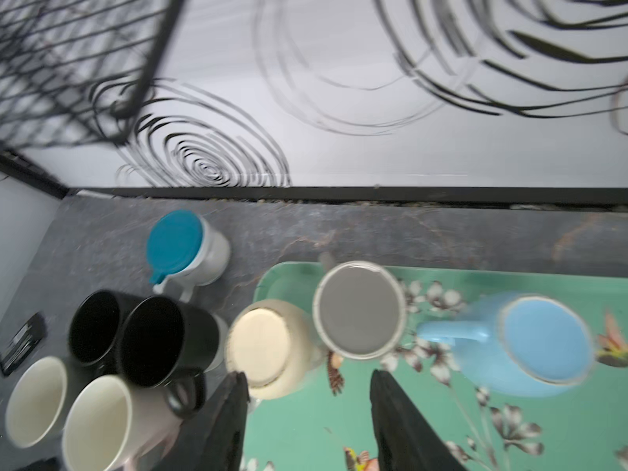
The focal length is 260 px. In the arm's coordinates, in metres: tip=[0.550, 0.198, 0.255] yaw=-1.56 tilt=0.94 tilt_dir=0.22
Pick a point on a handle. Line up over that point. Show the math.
Handle: at (440, 331)
Going straight down, the gripper lands at: (364, 372)
Error right in the image ~ 0.076 m
Error up in the image ~ 0.030 m
Image right, in the arm's axes = (cos(yaw), sin(yaw)) = (cos(-1.56), sin(-1.56)) = (0.011, -1.000)
Image up, in the arm's axes = (-sin(yaw), cos(yaw)) = (1.000, 0.011)
Move = error right * image right + error up * image up = 0.076 * (0.011, -1.000) + 0.030 * (1.000, 0.011) = (0.031, -0.076) m
New position = tip + move = (0.550, 0.198) + (0.031, -0.076) = (0.581, 0.122) m
Distance to move = sqrt(0.031**2 + (-0.076)**2) = 0.082 m
Lined up already (within 0.02 m)? 0.082 >= 0.02, so no
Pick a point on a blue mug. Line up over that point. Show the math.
Blue mug: at (519, 340)
Going straight down, the gripper lands at: (364, 372)
Error right in the image ~ 0.120 m
Error up in the image ~ 0.019 m
Image right, in the arm's axes = (cos(yaw), sin(yaw)) = (cos(-1.56), sin(-1.56)) = (0.011, -1.000)
Image up, in the arm's axes = (-sin(yaw), cos(yaw)) = (1.000, 0.011)
Move = error right * image right + error up * image up = 0.120 * (0.011, -1.000) + 0.019 * (1.000, 0.011) = (0.020, -0.120) m
New position = tip + move = (0.550, 0.198) + (0.020, -0.120) = (0.570, 0.078) m
Distance to move = sqrt(0.020**2 + (-0.120)**2) = 0.122 m
Lined up already (within 0.02 m)? 0.122 >= 0.02, so no
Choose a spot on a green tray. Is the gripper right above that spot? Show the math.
Green tray: at (621, 419)
Going straight down, the gripper lands at: (364, 372)
Error right in the image ~ 0.221 m
Error up in the image ~ -0.036 m
Image right, in the arm's axes = (cos(yaw), sin(yaw)) = (cos(-1.56), sin(-1.56)) = (0.011, -1.000)
Image up, in the arm's axes = (-sin(yaw), cos(yaw)) = (1.000, 0.011)
Move = error right * image right + error up * image up = 0.221 * (0.011, -1.000) + (-0.036) * (1.000, 0.011) = (-0.034, -0.221) m
New position = tip + move = (0.550, 0.198) + (-0.034, -0.221) = (0.516, -0.023) m
Distance to move = sqrt((-0.034)**2 + (-0.221)**2) = 0.224 m
Lined up (within 0.02 m)? 0.224 >= 0.02, so no
